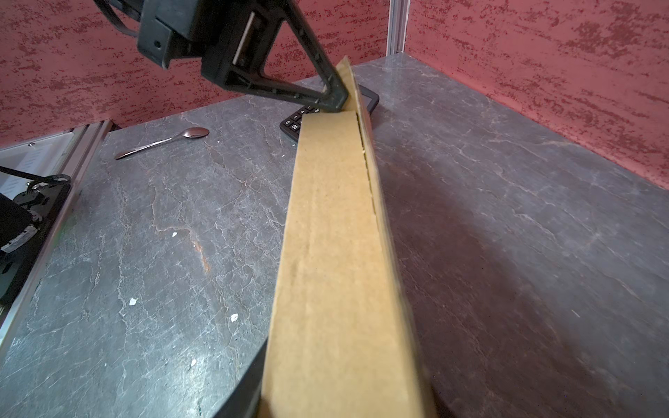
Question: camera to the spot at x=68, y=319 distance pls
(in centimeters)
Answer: About 24.0 cm.

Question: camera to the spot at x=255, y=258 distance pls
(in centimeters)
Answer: About 26.5 cm.

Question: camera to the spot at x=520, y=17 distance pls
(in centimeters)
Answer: About 37.6 cm.

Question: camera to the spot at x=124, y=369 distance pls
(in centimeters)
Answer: About 20.7 cm.

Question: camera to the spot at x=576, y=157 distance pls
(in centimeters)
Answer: About 31.8 cm.

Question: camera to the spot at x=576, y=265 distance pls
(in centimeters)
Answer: About 22.7 cm.

